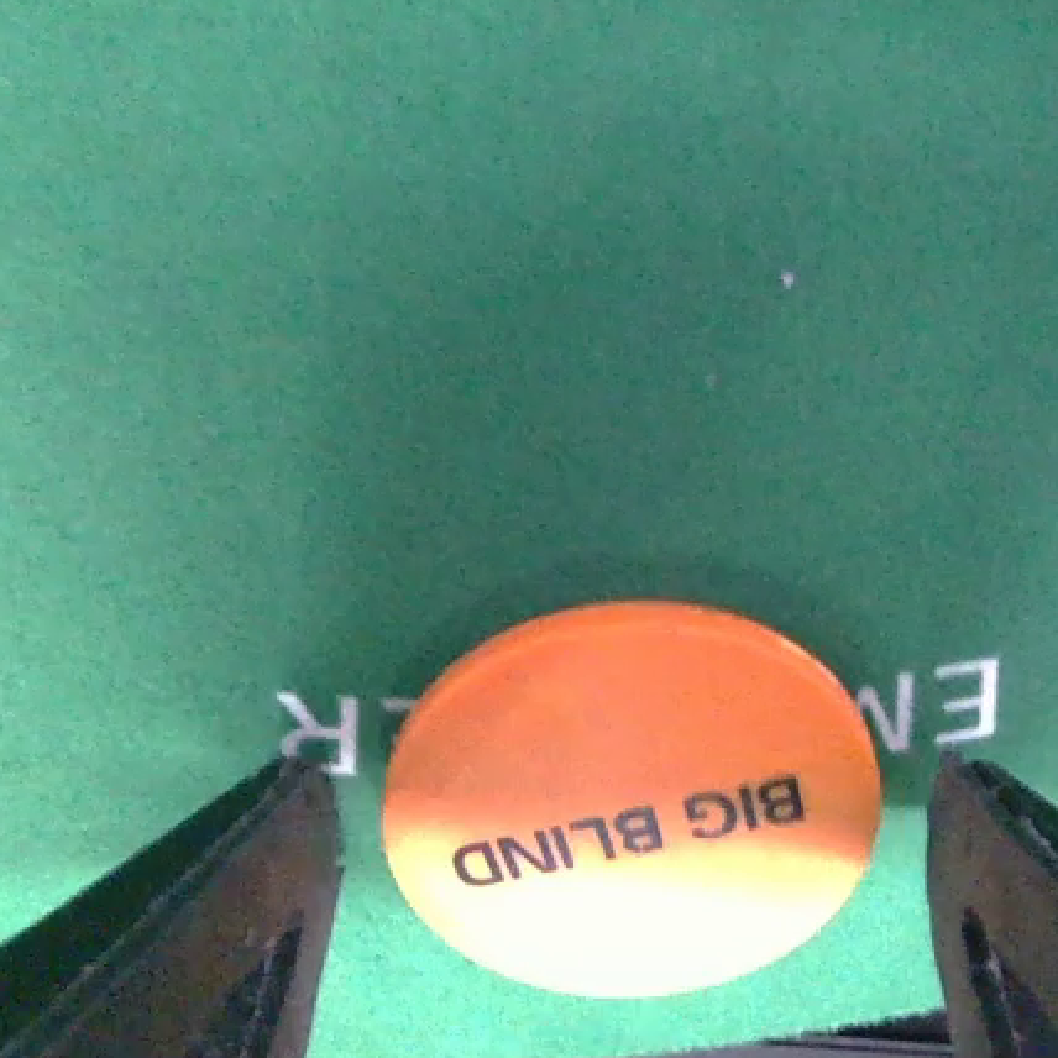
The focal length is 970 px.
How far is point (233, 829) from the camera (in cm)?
7.8
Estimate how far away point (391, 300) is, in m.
0.072
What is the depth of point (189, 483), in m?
0.078
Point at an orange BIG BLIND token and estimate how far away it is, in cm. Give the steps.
Location: (631, 812)
Endpoints: (384, 799), (881, 799)
Size in pixels = 881 - 384 = 497 px
Actual size: about 4.8 cm
Depth = focal length * actual size / size in pixels = 970 * 4.8 / 497 = 9.4 cm
